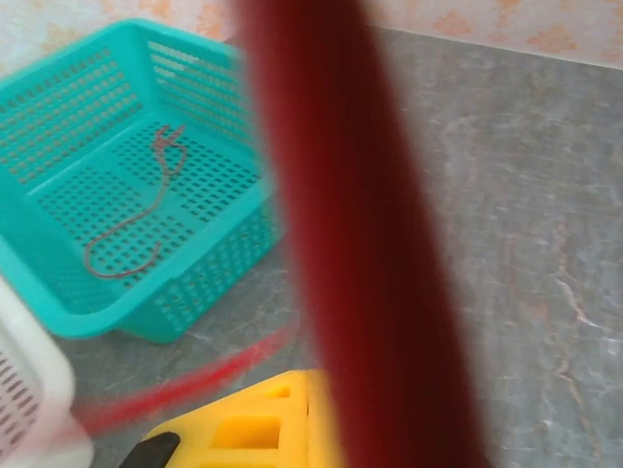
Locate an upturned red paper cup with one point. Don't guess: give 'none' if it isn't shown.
none

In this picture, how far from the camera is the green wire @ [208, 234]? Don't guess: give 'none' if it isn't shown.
none

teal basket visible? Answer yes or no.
yes

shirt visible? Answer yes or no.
no

